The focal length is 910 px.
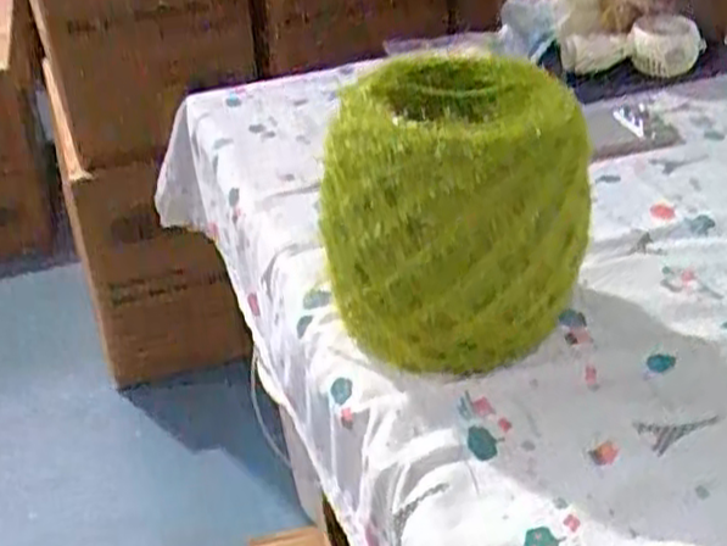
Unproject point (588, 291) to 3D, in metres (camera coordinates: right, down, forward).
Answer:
(0.153, 0.013, 0.626)

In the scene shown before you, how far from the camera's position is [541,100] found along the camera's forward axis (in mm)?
516

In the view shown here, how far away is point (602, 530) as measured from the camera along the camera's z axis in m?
0.46

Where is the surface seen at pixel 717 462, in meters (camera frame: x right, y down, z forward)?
(0.191, 0.102, 0.498)

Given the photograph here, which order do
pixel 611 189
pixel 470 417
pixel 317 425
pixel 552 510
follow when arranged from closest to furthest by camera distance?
pixel 552 510 → pixel 470 417 → pixel 317 425 → pixel 611 189

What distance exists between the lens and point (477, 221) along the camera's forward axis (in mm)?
487

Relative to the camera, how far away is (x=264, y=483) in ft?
5.35

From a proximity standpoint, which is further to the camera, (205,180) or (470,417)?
(205,180)

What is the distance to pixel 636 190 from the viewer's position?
0.74 meters

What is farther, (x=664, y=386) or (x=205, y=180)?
(x=205, y=180)

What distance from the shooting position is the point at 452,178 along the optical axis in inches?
19.10

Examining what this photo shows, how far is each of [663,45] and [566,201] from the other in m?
0.48

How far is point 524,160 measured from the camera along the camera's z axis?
48.4 cm

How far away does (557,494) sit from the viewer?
0.48m

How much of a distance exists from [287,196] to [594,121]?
0.30 meters

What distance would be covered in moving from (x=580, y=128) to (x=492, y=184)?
0.214 feet

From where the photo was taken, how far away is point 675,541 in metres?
0.45

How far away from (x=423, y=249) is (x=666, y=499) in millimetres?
181

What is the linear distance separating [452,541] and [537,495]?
2.05 inches

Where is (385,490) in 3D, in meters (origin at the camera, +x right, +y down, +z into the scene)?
(0.012, 0.123, 0.519)

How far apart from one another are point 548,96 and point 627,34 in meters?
0.44

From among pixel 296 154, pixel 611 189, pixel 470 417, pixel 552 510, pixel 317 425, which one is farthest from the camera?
pixel 296 154
